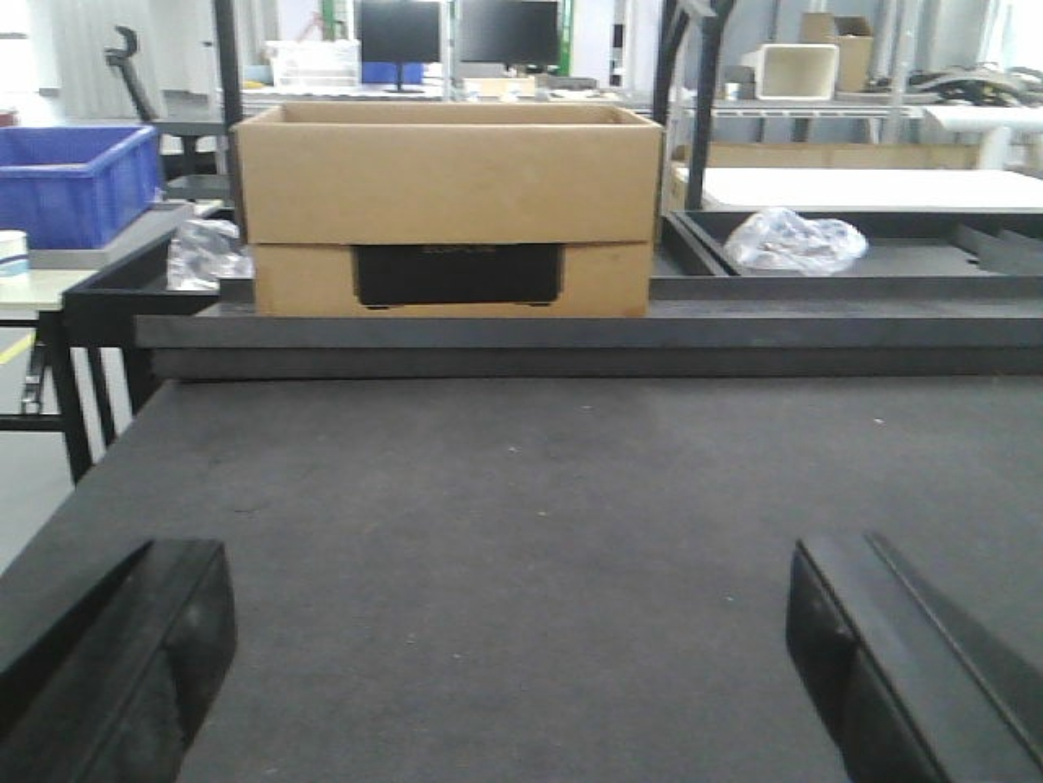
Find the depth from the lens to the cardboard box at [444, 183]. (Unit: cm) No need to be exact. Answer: About 87cm.
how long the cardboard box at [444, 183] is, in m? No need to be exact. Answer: About 0.44m.
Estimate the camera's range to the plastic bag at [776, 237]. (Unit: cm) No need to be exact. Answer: About 166cm.
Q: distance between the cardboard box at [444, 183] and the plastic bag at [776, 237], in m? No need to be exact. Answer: About 1.01m.
